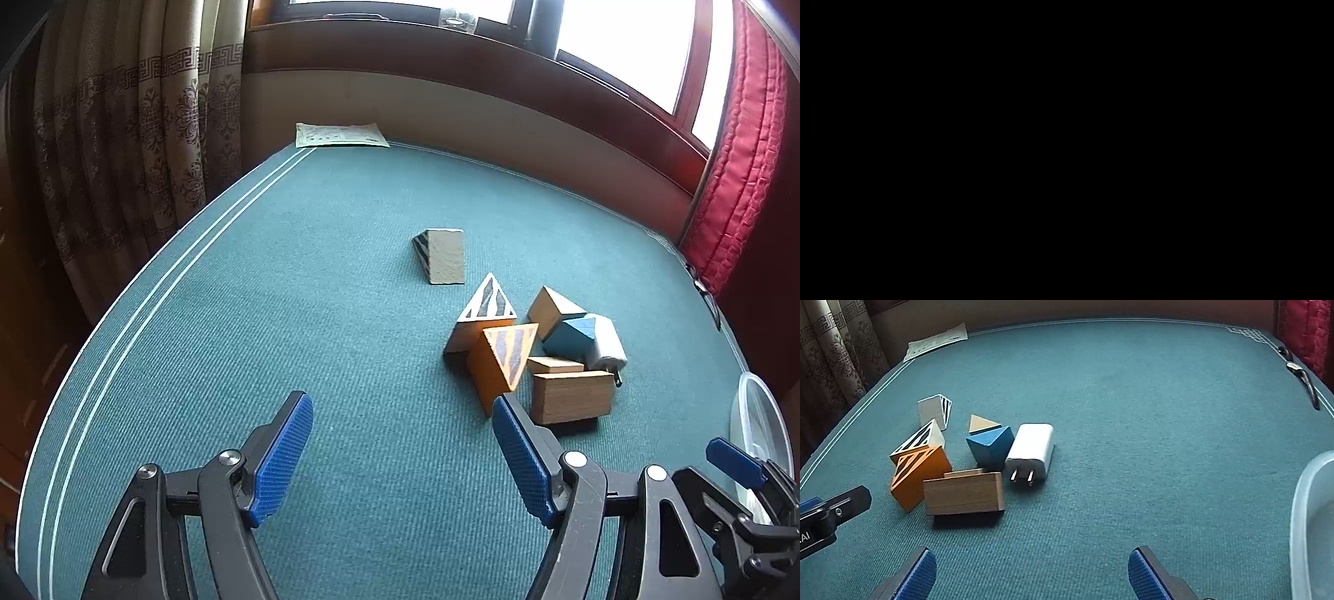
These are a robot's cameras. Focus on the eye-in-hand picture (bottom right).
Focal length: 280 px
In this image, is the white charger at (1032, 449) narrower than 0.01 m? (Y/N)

N

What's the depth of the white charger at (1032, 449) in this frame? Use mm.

Approximately 207 mm

